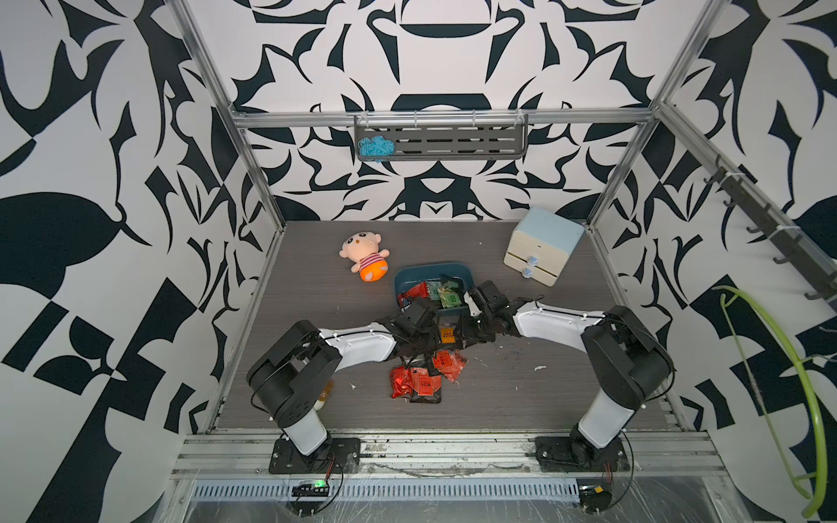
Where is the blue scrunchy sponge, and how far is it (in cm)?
(377, 148), 92.1 cm
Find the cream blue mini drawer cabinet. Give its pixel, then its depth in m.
(539, 248), 0.973 m
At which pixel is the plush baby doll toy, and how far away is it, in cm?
(362, 247), 104.7 cm
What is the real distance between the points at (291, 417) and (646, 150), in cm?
115.0
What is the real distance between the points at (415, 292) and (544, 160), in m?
0.598
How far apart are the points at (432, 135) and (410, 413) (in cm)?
75.1
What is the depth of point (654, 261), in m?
0.955
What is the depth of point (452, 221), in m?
1.268
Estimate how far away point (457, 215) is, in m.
1.255
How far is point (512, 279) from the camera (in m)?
1.075
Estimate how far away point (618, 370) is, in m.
0.471
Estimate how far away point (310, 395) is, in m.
0.463
